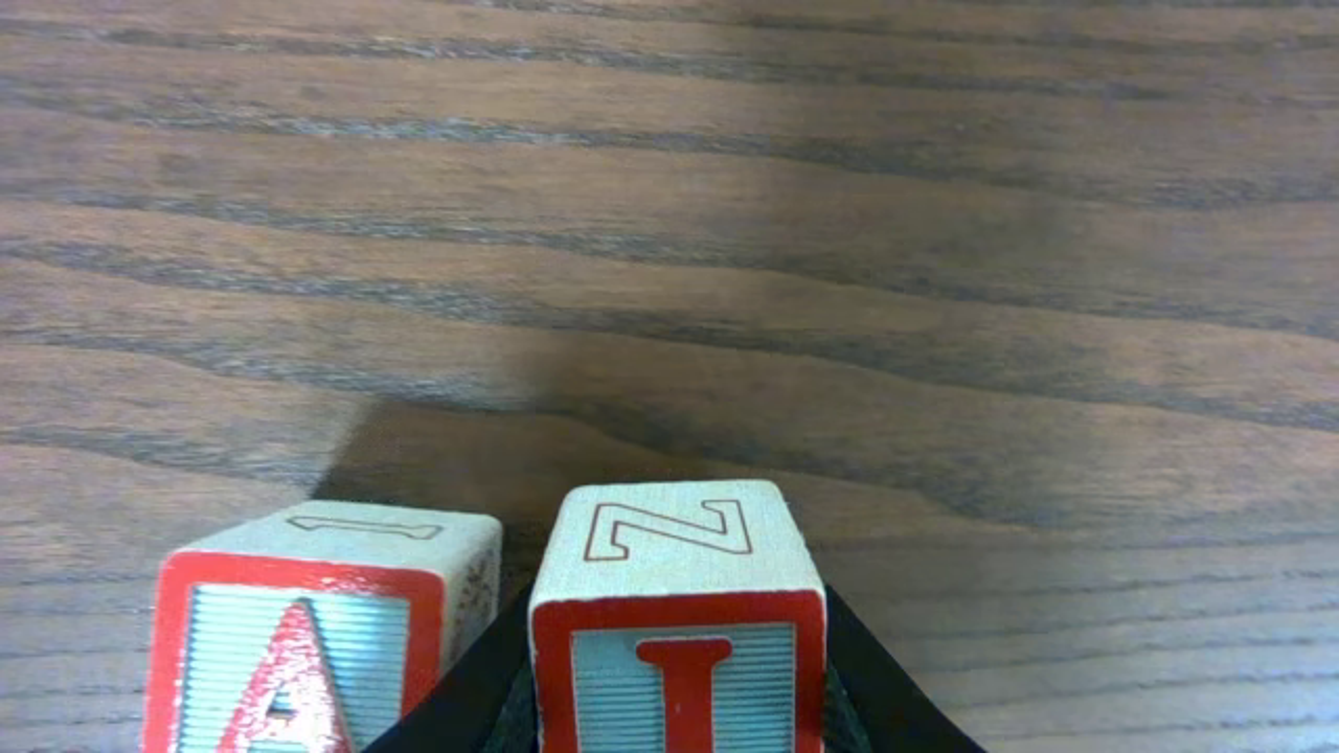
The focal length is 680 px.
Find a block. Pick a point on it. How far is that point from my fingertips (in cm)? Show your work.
Where the fingertips would meet: pixel (667, 618), depth ≈ 9.5 cm
Block: pixel (676, 599), depth ≈ 6.8 cm
Forward = object depth − fingertip depth = 6.8 − 9.5 = -2.7 cm
Right of the fingertips ≈ 0.1 cm
Down from the fingertips ≈ -1.2 cm
Distance = √(forward² + right² + down²) = √((-2.7)² + 0.1² + (-1.2)²) = 3.0 cm
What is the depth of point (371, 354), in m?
0.10
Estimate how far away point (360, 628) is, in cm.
7.6
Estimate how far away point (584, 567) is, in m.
0.07
